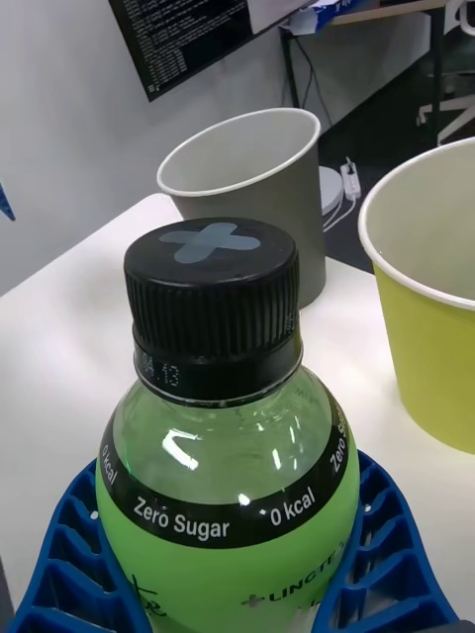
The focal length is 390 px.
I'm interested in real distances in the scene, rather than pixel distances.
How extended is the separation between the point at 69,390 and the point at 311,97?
2.427 meters

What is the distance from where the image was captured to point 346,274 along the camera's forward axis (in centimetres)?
59.4

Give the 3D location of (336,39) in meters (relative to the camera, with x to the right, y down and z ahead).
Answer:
(0.629, -1.706, 2.333)

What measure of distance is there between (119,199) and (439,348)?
182.6 cm

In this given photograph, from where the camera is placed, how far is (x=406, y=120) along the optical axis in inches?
96.31

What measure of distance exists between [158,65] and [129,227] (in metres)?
0.910

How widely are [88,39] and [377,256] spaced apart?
1.752 metres

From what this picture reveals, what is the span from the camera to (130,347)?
2.088ft

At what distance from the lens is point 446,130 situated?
2.106 metres

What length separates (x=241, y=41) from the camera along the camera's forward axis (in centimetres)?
163.5

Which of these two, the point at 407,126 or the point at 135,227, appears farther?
the point at 407,126

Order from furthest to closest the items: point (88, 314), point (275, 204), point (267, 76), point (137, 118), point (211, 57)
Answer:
point (267, 76), point (137, 118), point (211, 57), point (88, 314), point (275, 204)

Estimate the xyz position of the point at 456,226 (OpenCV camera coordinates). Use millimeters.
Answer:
(209, -88, 361)

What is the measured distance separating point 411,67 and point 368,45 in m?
0.679

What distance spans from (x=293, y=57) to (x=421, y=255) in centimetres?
230.1

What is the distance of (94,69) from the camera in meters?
1.557

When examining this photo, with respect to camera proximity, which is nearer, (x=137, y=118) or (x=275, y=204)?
(x=275, y=204)

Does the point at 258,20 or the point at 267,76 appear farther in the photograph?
the point at 267,76

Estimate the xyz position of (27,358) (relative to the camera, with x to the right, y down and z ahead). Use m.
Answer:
(-0.373, 0.071, 0.699)

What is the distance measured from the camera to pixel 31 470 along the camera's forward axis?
1.707 ft

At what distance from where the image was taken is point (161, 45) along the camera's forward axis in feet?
4.735

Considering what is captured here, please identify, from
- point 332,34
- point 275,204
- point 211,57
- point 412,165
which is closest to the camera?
point 412,165

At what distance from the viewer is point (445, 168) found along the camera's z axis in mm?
334
